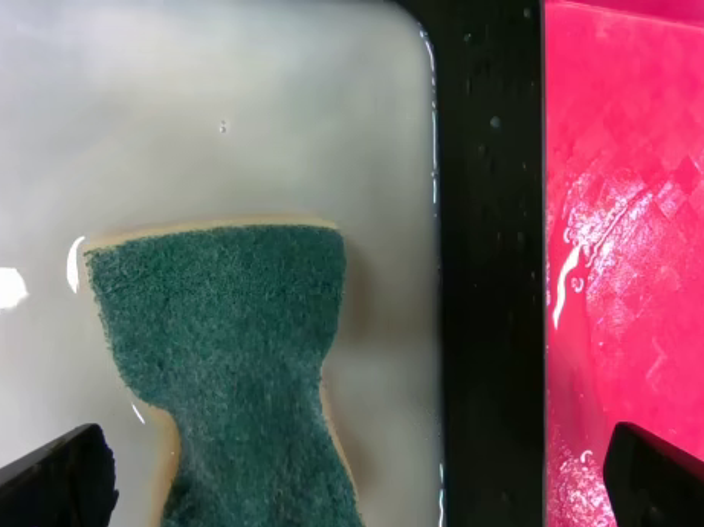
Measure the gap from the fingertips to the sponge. 4.4 centimetres
